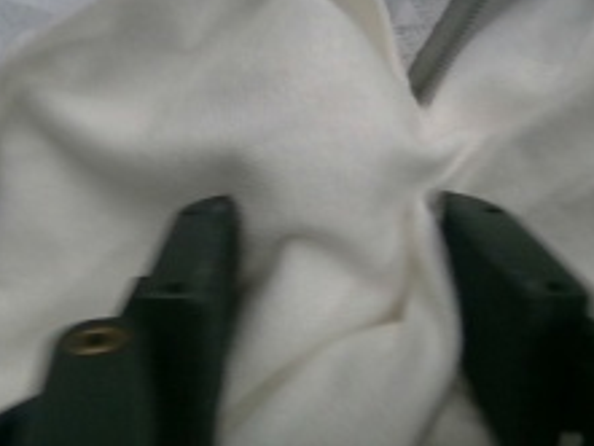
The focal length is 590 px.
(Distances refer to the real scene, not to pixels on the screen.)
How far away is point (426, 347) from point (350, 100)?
0.040 metres

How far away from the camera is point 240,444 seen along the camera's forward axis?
8.0 cm

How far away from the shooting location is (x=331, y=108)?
9.4 centimetres

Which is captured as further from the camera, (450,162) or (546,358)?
(450,162)

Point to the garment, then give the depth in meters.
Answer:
[243, 90], 0.096 meters

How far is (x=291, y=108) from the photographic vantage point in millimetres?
94

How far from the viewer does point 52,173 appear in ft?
0.357

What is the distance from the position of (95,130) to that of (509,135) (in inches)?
2.88

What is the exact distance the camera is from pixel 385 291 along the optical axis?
0.296 feet

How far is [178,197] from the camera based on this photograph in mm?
102

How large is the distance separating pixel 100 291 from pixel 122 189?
0.065 feet

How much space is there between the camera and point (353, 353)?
0.279 ft

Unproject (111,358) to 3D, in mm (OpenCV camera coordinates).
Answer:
(-21, 15, 65)

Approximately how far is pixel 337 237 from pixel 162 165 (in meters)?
0.033

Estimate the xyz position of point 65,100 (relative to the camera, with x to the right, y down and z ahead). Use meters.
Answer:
(-0.043, -0.023, 0.105)

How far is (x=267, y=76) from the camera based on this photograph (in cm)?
9.6
